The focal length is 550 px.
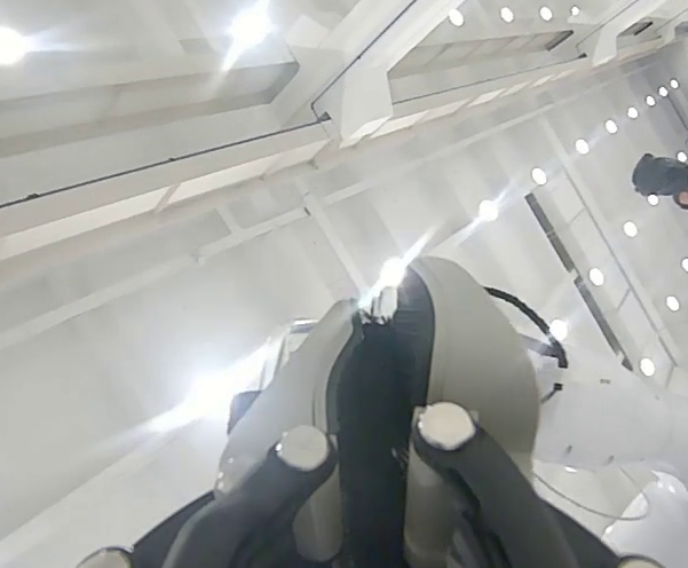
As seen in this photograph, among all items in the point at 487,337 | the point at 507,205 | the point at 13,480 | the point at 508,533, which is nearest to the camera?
the point at 508,533

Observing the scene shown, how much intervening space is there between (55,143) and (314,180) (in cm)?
190.8

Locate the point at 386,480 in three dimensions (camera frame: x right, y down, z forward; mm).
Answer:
(10, 39, 109)

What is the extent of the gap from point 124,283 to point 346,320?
138.96 inches

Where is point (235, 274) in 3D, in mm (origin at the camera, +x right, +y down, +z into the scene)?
(-721, -76, 3874)

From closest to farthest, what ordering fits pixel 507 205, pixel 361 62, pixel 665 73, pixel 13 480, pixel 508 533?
pixel 508 533 → pixel 13 480 → pixel 361 62 → pixel 507 205 → pixel 665 73

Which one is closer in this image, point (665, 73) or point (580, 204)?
point (580, 204)

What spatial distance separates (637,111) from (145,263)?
6721 mm

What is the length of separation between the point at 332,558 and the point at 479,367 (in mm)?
46

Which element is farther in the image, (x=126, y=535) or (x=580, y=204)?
(x=580, y=204)

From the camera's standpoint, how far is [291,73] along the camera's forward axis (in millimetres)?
4547

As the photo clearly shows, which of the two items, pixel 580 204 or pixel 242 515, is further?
pixel 580 204

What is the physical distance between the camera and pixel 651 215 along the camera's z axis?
6.821m

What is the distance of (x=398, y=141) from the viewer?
5178 millimetres

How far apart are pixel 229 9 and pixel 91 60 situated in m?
1.231

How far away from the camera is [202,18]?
13.286ft

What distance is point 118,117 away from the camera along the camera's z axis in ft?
12.245

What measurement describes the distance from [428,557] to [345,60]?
4637mm

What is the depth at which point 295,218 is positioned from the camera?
4.256 meters

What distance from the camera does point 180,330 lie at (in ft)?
11.619

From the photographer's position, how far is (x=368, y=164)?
4.874 metres

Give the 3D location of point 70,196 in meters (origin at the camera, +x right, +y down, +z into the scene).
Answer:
(-1.488, -0.491, 3.037)

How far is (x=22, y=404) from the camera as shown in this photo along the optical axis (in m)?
2.887
